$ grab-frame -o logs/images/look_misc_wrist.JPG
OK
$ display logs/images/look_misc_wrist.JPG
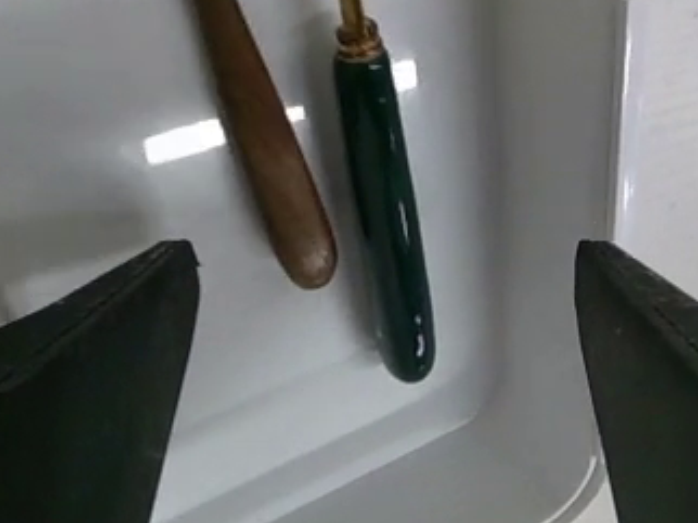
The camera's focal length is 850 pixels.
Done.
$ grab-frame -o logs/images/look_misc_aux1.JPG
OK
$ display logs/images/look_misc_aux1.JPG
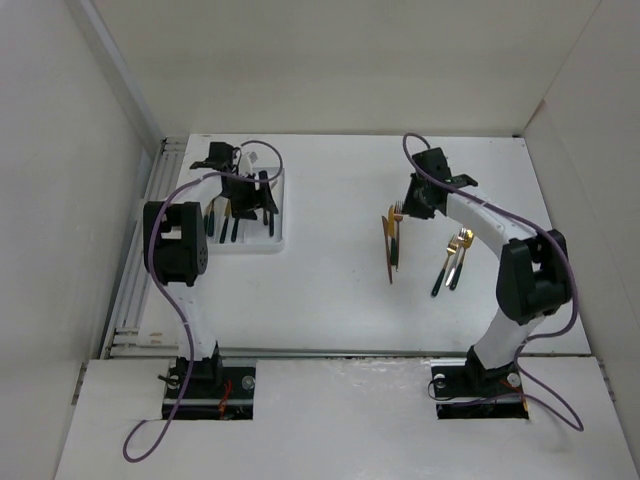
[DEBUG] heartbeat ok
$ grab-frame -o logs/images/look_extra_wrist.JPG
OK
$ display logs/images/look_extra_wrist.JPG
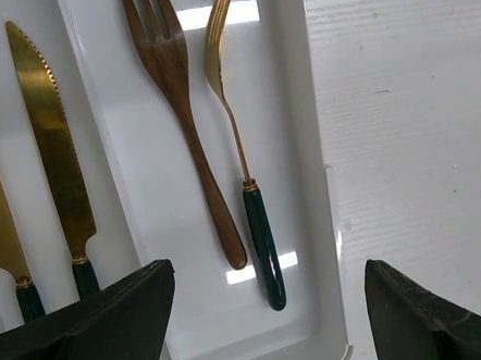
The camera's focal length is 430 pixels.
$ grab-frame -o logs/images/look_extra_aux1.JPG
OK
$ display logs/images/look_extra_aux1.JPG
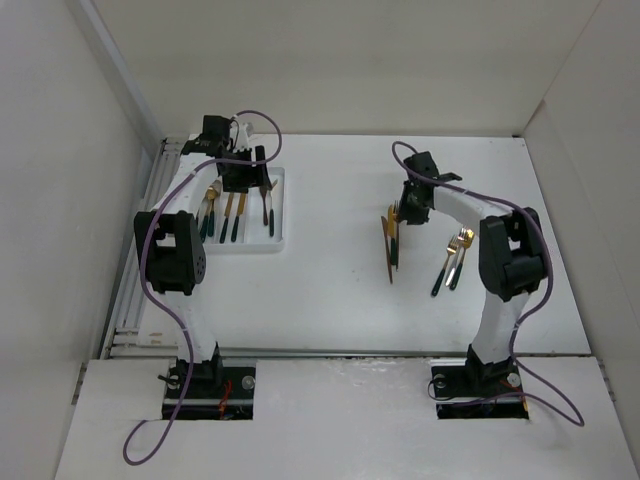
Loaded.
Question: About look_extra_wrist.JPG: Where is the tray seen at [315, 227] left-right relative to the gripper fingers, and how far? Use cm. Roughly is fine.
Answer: For the tray seen at [315, 227]: 3 centimeters to the right.

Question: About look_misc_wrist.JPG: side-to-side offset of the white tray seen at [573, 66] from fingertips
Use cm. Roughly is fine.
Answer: About 4 centimeters to the right.

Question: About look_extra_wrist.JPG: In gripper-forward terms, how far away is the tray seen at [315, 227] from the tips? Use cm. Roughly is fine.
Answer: About 9 centimeters.

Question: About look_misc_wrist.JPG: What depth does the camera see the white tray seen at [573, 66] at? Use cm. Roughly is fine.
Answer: Estimated at 16 centimeters.

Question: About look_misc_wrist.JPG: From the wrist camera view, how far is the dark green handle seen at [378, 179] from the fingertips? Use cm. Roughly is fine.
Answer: Looks like 2 centimeters.

